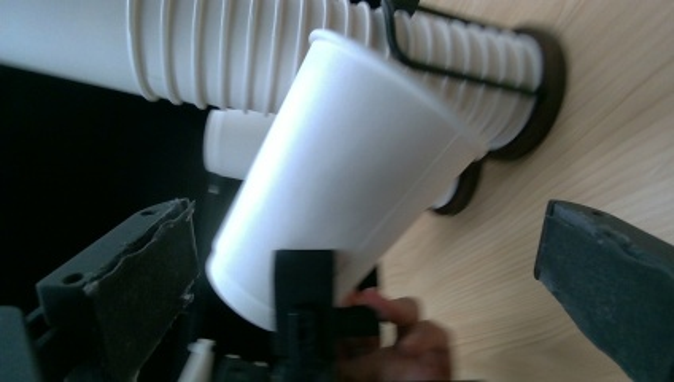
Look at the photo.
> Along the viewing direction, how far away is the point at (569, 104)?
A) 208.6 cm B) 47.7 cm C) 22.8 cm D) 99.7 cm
C
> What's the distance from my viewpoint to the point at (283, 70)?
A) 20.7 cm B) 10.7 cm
A
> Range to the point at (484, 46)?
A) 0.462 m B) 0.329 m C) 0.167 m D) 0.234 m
D
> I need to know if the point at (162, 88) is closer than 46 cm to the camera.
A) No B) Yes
B
